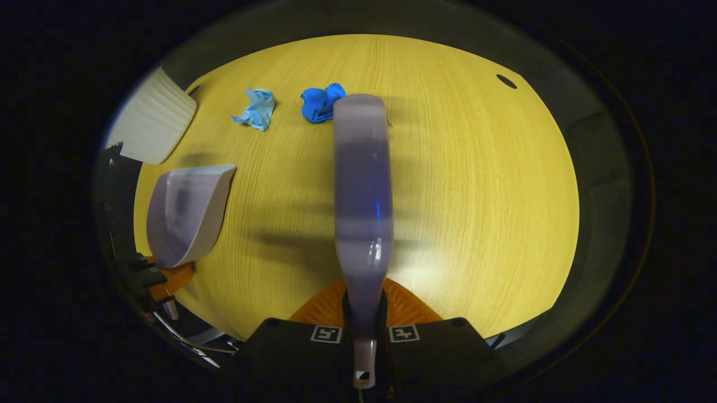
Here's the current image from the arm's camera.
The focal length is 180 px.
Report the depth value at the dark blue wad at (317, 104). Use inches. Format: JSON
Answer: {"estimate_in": 6.0}
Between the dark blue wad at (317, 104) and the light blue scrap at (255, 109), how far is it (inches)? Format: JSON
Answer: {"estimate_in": 3.2}
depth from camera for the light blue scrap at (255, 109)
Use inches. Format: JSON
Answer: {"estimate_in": 6.2}
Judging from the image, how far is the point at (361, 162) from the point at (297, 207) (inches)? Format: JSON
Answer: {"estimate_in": 3.8}
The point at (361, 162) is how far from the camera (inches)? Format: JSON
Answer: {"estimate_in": 4.0}
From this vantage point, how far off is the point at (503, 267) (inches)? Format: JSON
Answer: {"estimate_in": 5.8}
